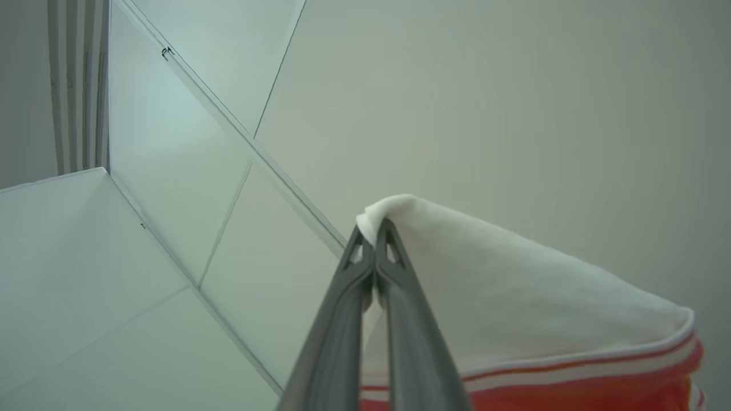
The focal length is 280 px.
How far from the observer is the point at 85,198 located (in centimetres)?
103.9

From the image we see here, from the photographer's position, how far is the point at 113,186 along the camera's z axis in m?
1.101

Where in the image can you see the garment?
(485,285)
